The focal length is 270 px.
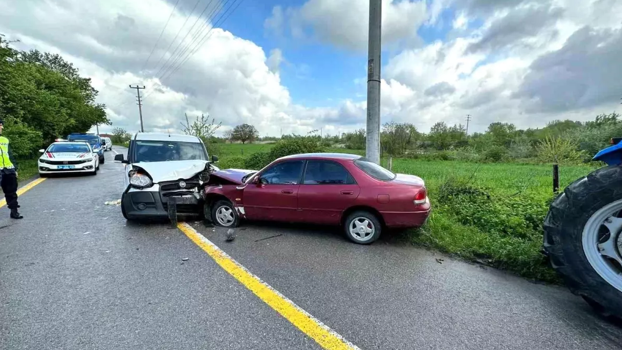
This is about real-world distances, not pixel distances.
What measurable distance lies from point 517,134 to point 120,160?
160 feet

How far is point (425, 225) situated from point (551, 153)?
1928 cm

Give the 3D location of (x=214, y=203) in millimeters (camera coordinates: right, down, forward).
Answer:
(-1882, 546, 5250)

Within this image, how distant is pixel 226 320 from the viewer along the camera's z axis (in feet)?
7.88

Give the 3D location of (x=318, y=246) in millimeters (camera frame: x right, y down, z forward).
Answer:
(122, 1107, 4163)

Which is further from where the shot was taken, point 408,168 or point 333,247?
point 408,168

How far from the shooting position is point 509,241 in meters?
3.86

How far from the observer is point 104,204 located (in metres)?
6.85

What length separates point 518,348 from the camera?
2.09 m

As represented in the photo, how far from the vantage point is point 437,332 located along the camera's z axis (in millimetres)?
2255

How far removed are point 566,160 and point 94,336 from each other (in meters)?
24.6

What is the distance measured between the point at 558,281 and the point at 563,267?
0.79 meters

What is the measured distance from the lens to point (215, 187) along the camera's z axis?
515cm

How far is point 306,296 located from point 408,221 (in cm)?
199

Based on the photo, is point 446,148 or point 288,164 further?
point 446,148

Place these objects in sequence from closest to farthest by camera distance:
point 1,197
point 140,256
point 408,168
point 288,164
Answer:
point 140,256, point 288,164, point 1,197, point 408,168

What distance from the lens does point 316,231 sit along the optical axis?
4.84 meters

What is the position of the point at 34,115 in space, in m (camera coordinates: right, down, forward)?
(-19.16, -4.13, 18.67)

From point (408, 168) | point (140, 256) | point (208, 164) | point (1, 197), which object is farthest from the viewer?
point (408, 168)

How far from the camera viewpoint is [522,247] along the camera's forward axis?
358 cm

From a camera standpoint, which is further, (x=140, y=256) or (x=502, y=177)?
(x=502, y=177)

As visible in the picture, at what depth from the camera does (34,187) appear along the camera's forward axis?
897cm

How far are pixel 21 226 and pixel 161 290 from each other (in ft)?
14.5
